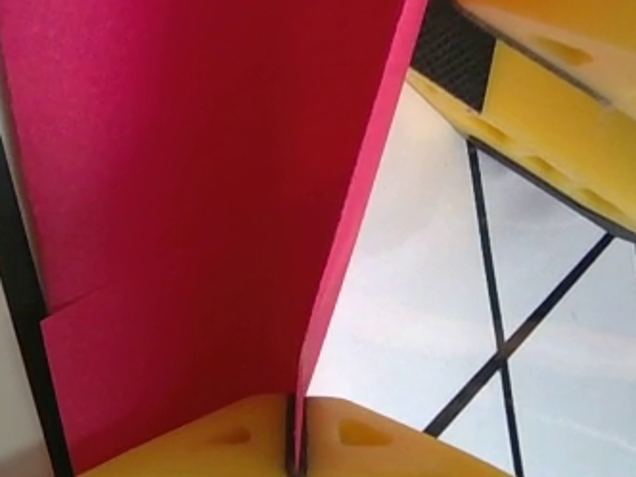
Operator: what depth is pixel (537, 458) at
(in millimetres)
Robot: 182 millimetres from the camera.
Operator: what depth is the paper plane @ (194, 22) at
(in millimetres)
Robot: 82 millimetres from the camera.
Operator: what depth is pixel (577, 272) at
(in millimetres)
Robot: 201 millimetres from the camera.
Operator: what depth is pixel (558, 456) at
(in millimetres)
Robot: 193 millimetres from the camera.
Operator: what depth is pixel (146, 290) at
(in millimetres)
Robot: 85 millimetres from the camera.
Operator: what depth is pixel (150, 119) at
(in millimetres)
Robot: 82 millimetres from the camera.
